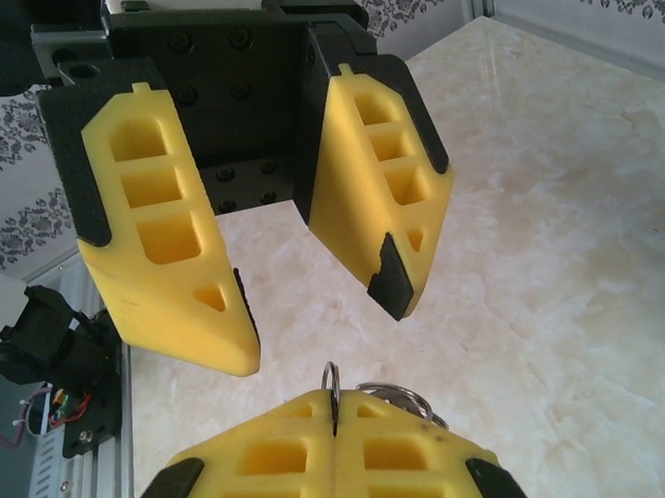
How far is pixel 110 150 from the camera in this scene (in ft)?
0.283

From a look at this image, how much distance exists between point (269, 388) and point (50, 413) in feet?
1.005

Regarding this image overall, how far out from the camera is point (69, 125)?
0.086 m

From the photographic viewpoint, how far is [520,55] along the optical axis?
59.2 centimetres

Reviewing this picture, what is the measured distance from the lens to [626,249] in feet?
1.196

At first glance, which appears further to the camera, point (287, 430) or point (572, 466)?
point (572, 466)

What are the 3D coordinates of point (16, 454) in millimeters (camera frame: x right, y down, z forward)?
(-381, 247, 496)

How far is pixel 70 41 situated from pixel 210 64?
35mm

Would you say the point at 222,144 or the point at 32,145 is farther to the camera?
the point at 32,145

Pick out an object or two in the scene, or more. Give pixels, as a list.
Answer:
- keyring (332,376)

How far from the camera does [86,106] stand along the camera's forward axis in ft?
0.290

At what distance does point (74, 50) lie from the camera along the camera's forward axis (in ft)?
0.355

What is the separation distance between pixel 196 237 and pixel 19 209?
2.478 ft

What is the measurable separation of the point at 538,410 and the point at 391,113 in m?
0.292

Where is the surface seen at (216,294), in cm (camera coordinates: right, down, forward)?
(-2.3, 0.9, 8.4)

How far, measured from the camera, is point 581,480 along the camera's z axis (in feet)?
0.914

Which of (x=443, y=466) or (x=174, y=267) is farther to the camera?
(x=174, y=267)

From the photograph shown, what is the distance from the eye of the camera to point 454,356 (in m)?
0.365
